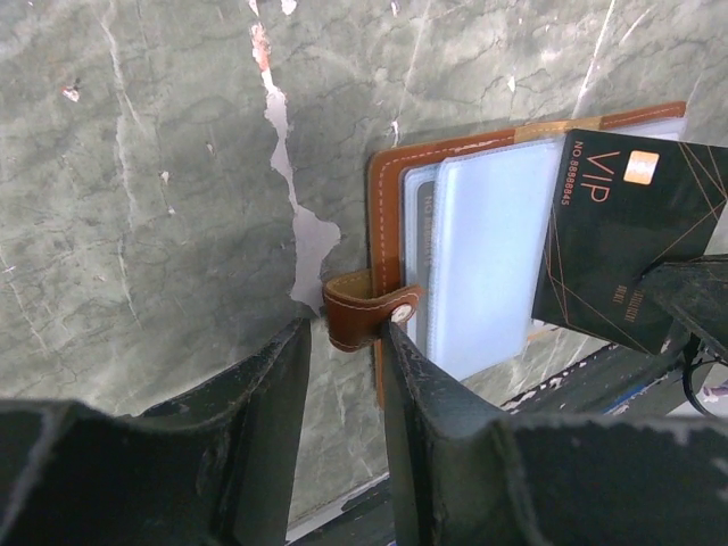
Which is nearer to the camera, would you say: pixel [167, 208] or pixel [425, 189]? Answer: Pixel [167, 208].
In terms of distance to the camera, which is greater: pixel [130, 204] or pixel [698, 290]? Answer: Pixel [698, 290].
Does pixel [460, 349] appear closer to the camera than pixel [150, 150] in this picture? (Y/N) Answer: N.
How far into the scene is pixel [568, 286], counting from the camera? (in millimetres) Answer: About 189 millimetres.
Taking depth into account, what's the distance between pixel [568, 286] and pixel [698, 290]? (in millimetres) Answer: About 46 millimetres.
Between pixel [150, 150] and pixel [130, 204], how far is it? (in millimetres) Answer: About 15 millimetres.
